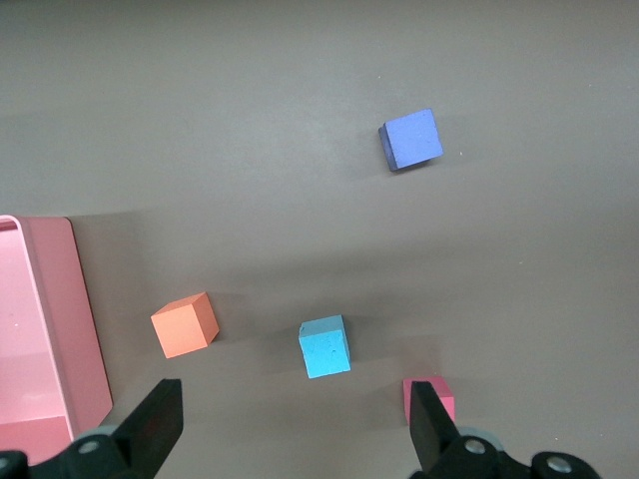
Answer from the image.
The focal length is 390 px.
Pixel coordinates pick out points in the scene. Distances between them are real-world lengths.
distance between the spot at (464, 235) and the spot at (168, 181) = 17 inches
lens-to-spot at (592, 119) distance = 20 inches
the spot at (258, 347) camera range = 23 inches
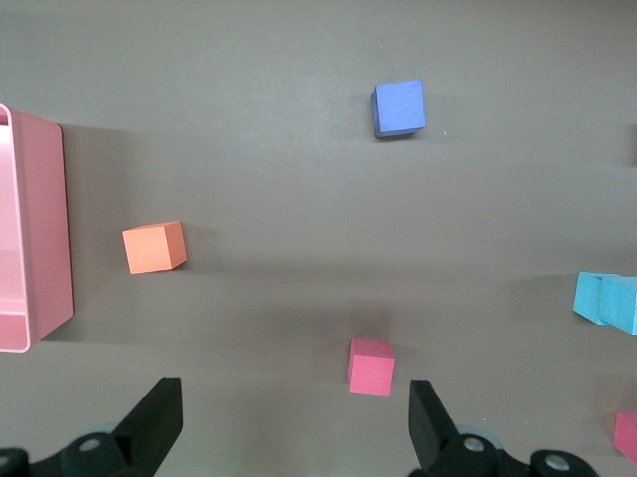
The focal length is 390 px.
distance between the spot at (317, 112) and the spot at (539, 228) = 15 inches
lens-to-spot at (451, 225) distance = 23 inches
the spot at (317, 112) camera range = 22 inches
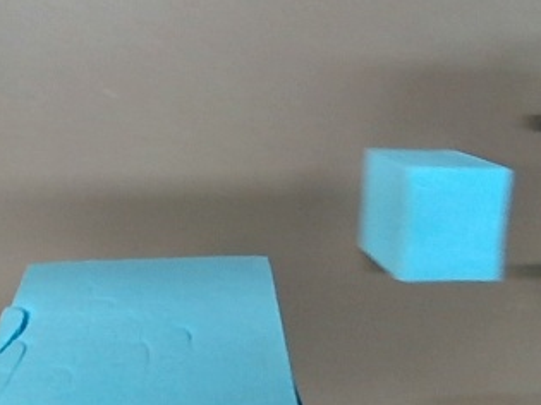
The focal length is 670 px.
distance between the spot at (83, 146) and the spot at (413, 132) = 8 inches
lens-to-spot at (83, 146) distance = 14 inches
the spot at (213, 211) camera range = 16 inches
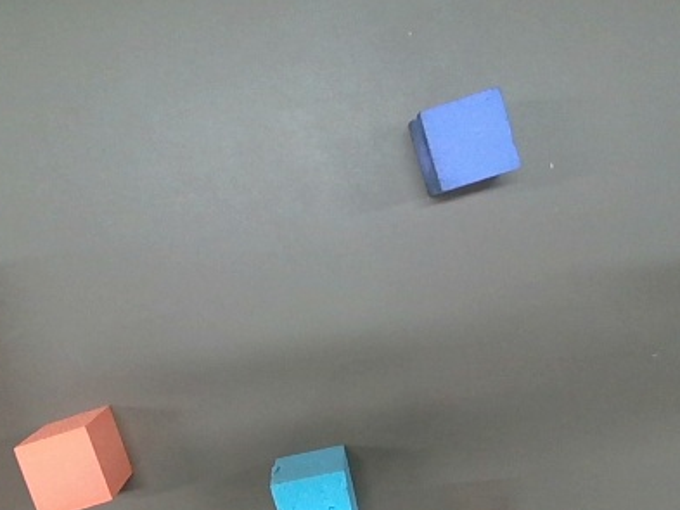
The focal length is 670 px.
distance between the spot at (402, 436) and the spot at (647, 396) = 8 inches
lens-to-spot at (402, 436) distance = 22 inches
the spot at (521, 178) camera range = 22 inches
